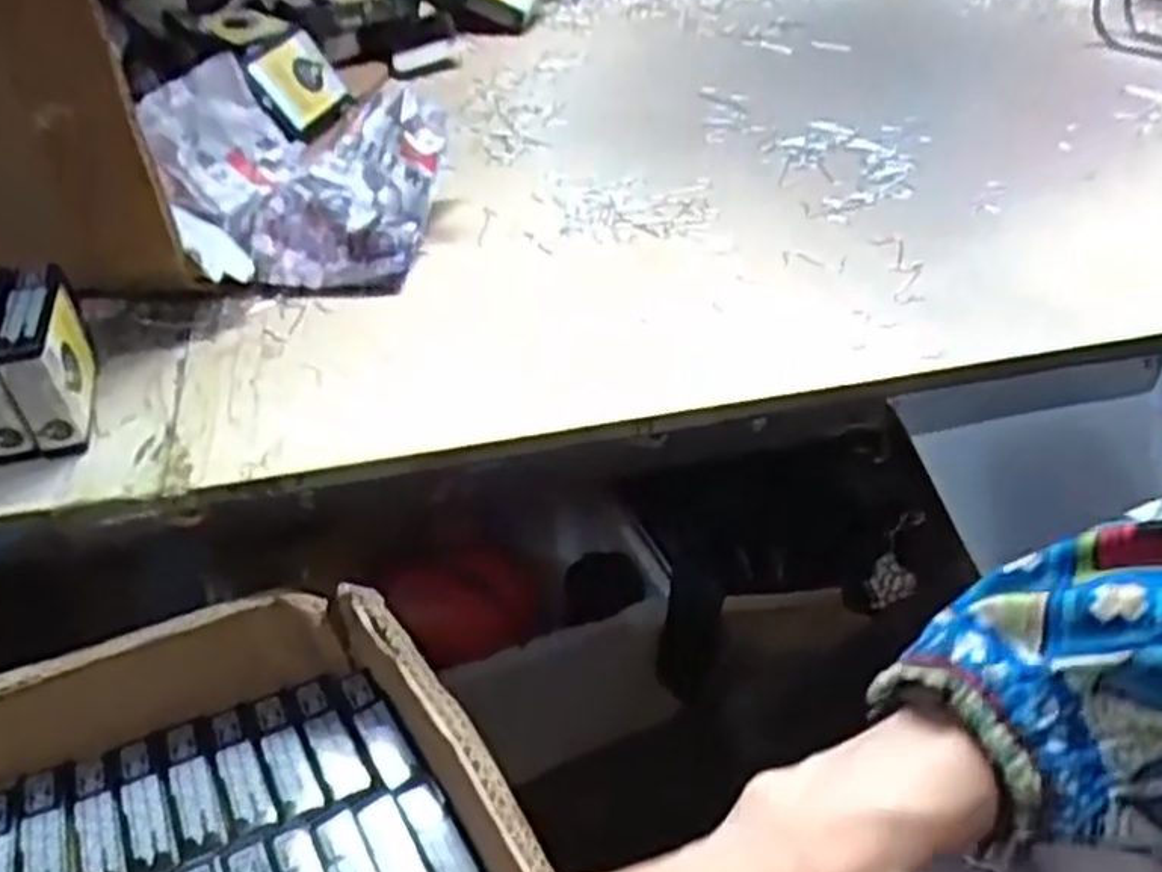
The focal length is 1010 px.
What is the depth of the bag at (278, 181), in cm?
57.5
